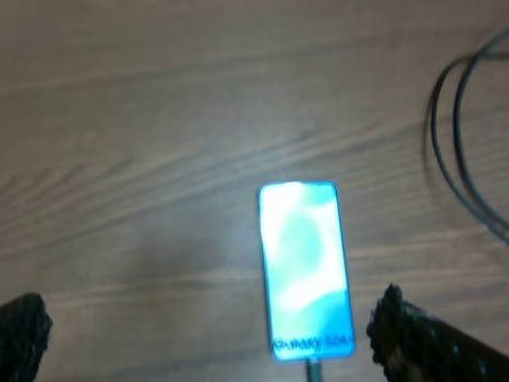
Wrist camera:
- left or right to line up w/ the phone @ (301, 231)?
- Right, I think.
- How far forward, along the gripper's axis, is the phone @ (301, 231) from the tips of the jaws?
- That'd be 203 millimeters.
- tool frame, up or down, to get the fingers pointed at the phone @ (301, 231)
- It's down.
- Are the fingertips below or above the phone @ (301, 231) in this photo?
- The fingertips appear below the phone @ (301, 231) in the photo.
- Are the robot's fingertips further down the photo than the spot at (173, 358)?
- No.
